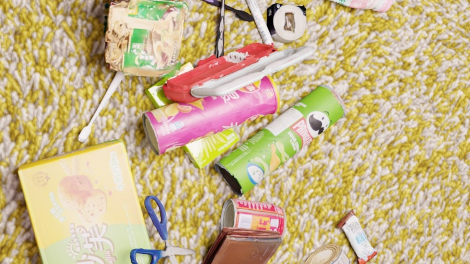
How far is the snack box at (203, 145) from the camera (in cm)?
94.4
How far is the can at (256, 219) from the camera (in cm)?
94.8
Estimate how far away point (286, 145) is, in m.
0.932
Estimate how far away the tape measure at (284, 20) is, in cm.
100.0
